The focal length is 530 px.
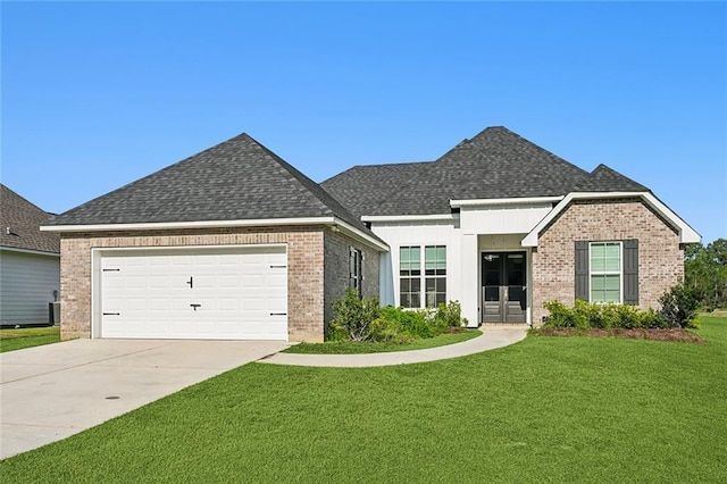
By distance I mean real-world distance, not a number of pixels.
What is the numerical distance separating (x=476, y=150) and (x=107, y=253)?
14.2 meters

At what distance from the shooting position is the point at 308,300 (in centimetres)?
1288

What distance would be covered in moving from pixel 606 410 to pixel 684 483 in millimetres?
2361

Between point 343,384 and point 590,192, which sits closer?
point 343,384

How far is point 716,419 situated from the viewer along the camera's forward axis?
6.63m

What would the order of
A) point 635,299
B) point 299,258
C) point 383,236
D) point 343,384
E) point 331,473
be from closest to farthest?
point 331,473 → point 343,384 → point 299,258 → point 635,299 → point 383,236

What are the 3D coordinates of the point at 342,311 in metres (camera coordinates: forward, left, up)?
(13.23, 0.52, -1.73)

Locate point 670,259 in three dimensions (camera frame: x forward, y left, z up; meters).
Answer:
(15.47, -8.89, -0.51)

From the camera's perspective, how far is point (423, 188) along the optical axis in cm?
2106

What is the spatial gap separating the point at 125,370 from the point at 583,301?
1215cm

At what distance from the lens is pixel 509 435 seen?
230 inches

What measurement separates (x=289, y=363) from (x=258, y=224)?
4.22 meters

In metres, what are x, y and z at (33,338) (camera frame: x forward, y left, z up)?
(15.48, 9.55, -2.78)

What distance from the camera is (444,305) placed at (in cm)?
1802

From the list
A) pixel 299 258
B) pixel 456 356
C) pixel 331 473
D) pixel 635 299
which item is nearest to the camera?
pixel 331 473

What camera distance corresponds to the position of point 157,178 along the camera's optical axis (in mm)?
15734

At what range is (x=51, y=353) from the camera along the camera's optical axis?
11.6 meters

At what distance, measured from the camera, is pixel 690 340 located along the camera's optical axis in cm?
1317

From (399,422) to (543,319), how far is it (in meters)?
10.9

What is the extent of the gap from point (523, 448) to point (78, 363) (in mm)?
8648

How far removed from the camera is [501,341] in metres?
13.5

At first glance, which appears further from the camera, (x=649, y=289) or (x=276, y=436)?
(x=649, y=289)

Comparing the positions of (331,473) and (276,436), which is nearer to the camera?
(331,473)
